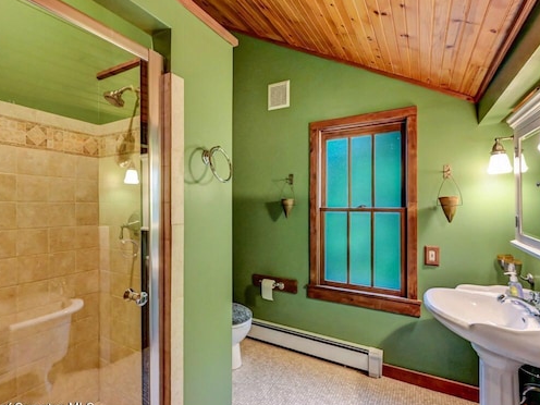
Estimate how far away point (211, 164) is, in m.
1.407
